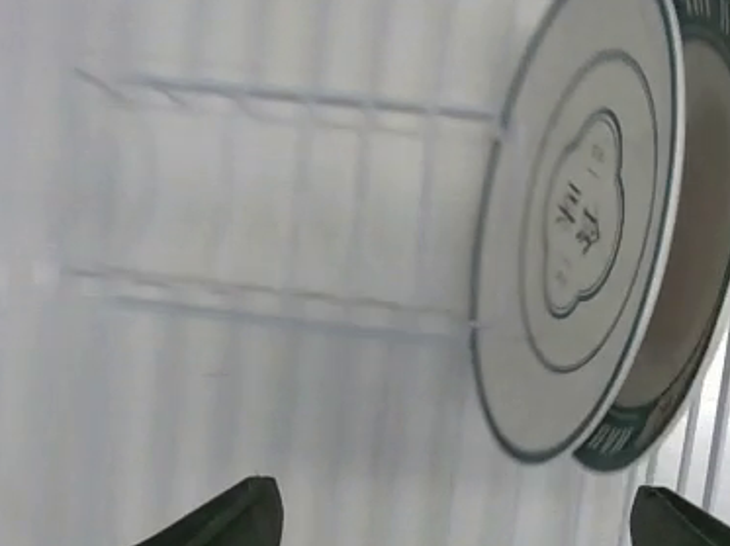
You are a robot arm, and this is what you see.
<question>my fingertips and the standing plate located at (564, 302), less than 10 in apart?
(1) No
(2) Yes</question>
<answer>2</answer>
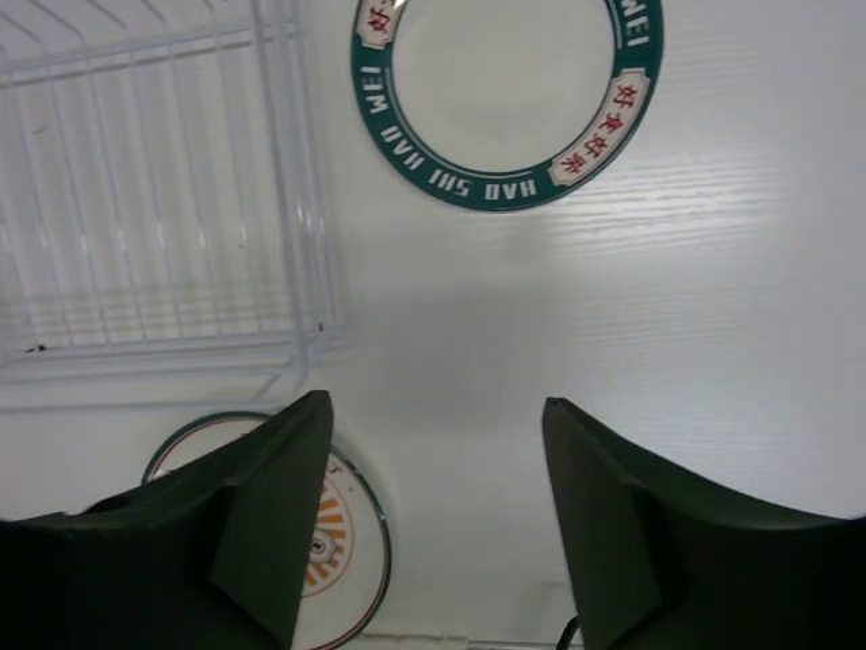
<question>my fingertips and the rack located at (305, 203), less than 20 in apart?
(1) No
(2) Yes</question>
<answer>2</answer>
